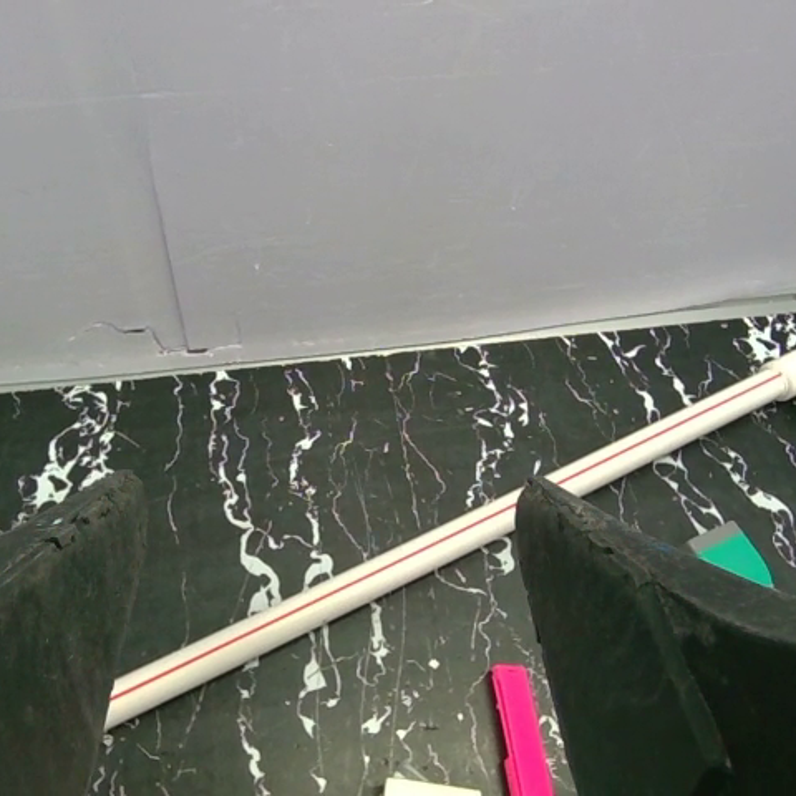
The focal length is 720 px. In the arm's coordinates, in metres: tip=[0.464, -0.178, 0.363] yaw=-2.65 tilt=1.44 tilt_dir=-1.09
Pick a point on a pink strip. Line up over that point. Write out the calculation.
Pink strip: pixel (526, 763)
Where the gripper would land: (312, 732)
Gap right in the picture ≈ 0.128 m
Gap up in the picture ≈ -0.020 m
Picture right, in the arm's axes = (cos(yaw), sin(yaw)) = (cos(-2.65), sin(-2.65)) = (-0.882, -0.472)
Picture up, in the arm's axes = (-sin(yaw), cos(yaw)) = (0.472, -0.882)
Move = gap right * picture right + gap up * picture up = 0.128 * (-0.882, -0.472) + (-0.020) * (0.472, -0.882) = (-0.122, -0.043) m
New position = tip + move = (0.464, -0.178) + (-0.122, -0.043) = (0.342, -0.221) m
Length of the move = sqrt((-0.122)^2 + (-0.043)^2) = 0.129 m
Lined up before moving (within 0.02 m)? 0.129 >= 0.02, so no
